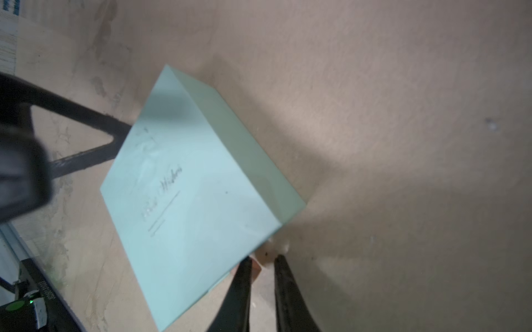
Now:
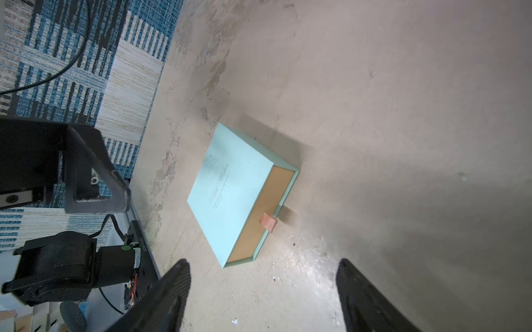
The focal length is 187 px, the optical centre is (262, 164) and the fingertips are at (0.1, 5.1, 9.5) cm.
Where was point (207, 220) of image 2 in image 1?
[138, 254]
